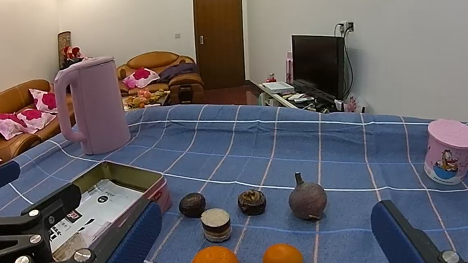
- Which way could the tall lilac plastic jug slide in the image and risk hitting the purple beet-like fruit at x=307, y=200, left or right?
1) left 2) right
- 2
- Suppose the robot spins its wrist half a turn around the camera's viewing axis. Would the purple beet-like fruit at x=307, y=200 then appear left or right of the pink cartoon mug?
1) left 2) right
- 2
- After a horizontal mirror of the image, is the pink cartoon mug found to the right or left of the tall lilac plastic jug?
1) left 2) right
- 1
